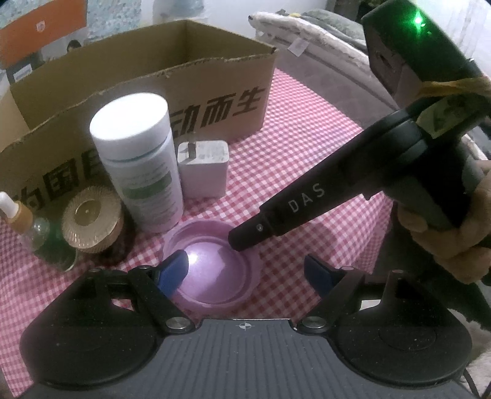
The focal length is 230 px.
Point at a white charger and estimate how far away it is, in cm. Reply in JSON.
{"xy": [202, 169], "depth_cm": 18.6}
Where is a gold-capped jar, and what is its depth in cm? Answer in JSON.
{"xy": [92, 221], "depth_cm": 14.4}
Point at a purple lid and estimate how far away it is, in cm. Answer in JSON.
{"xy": [212, 267], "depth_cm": 16.9}
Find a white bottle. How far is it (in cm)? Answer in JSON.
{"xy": [138, 163], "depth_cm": 12.4}
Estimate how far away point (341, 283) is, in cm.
8.6
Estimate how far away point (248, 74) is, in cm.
19.9
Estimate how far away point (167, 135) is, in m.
0.132
